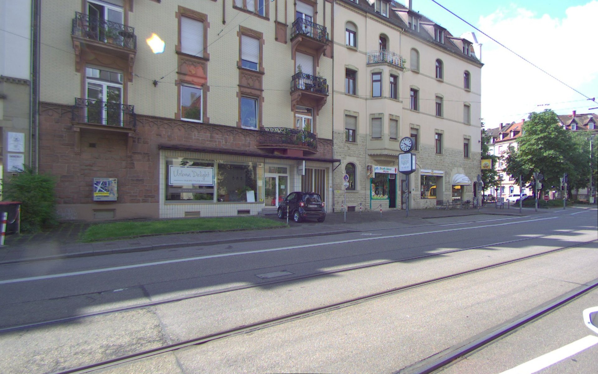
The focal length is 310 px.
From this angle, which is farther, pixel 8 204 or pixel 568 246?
pixel 8 204

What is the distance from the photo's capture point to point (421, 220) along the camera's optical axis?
713 inches

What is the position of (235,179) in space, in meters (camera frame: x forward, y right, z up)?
(24.00, -5.11, 0.70)

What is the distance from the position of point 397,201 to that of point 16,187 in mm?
23755

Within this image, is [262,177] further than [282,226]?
Yes

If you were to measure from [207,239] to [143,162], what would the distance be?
789cm

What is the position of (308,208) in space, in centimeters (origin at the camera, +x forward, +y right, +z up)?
(1570, 36, -97)

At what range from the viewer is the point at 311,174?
21.5m

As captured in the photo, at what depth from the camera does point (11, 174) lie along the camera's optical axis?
41.1 ft

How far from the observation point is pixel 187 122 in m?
16.6

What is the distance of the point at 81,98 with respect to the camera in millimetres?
14071

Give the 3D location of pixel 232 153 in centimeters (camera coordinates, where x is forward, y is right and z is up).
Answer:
(1803, -404, 201)

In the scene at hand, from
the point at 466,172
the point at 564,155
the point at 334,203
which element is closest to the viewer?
the point at 334,203

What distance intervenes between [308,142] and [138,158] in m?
10.2

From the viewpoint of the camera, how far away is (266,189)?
23598mm

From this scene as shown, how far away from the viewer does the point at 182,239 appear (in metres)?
9.78

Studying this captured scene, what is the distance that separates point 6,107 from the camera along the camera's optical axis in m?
12.5

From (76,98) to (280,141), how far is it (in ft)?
33.9

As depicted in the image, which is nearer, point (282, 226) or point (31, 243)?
point (31, 243)

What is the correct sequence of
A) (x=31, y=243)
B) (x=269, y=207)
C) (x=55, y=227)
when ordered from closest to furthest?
(x=31, y=243)
(x=55, y=227)
(x=269, y=207)

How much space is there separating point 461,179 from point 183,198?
26.2m

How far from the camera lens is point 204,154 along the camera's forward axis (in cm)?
1709

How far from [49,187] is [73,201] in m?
1.25
